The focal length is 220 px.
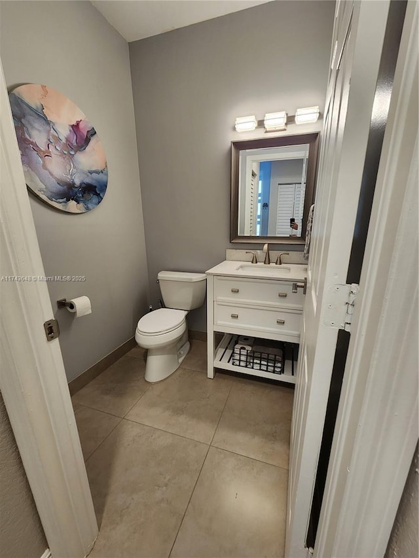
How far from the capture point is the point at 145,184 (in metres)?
2.14

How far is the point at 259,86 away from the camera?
167 centimetres

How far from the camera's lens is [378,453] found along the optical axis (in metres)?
0.41

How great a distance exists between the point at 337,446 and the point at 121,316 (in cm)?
191

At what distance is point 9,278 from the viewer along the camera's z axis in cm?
55

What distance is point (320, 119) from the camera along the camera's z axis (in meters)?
1.60

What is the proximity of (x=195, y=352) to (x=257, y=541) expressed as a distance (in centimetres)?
136

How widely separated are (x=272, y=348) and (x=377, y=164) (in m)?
1.54

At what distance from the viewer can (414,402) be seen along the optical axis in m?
0.35

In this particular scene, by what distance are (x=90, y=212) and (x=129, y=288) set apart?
76 centimetres

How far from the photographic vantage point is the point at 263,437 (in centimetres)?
132

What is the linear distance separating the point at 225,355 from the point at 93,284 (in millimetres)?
1203

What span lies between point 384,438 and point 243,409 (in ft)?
4.17

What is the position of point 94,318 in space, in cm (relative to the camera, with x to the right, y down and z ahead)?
(-92, 31, 179)

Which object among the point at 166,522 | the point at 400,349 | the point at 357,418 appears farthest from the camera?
the point at 166,522

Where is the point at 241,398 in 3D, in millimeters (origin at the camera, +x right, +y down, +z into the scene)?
(234, 860, 1614)

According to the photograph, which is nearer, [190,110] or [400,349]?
[400,349]

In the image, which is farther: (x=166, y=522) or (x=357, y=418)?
(x=166, y=522)

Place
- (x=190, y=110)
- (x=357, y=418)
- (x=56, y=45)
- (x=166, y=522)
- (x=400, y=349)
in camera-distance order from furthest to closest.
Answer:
(x=190, y=110), (x=56, y=45), (x=166, y=522), (x=357, y=418), (x=400, y=349)

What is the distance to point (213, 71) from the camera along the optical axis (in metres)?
1.75

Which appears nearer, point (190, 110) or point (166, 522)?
point (166, 522)

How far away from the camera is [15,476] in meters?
0.66

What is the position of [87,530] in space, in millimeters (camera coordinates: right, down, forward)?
(-460, 948, 844)
